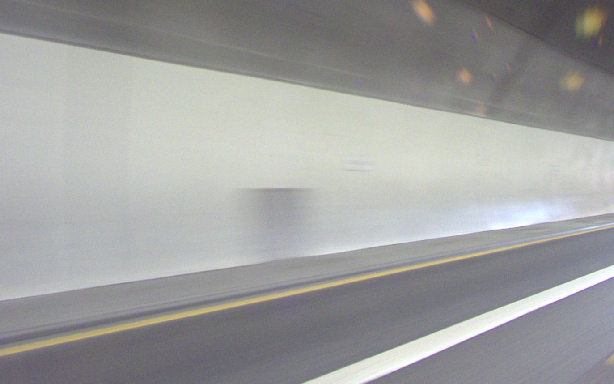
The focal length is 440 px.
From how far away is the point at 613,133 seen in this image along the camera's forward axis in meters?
18.2

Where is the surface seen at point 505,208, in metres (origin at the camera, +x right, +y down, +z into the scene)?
(5.80, 0.45, 12.99)

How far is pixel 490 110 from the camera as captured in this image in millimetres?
11871

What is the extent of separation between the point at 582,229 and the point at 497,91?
4692 mm

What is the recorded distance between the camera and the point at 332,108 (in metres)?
8.47

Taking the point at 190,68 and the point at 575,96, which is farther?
the point at 575,96

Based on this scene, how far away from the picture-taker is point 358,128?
9.06 meters

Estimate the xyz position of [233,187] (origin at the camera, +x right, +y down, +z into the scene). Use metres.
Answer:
(-1.22, -0.07, 7.34)

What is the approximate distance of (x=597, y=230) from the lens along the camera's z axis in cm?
1269

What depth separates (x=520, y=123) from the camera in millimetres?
13160

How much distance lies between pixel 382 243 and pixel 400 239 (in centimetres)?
61

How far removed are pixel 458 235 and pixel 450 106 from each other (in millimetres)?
3044

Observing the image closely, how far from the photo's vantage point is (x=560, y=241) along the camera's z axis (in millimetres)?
10448

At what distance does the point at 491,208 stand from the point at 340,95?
21.2 feet

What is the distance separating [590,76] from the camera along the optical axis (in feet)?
46.0

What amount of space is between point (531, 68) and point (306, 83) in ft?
24.4

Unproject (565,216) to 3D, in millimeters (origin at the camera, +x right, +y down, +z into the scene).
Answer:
(9020, 811, 15531)

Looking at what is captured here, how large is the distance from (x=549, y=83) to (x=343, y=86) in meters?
8.08

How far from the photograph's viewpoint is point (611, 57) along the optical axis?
1392 cm
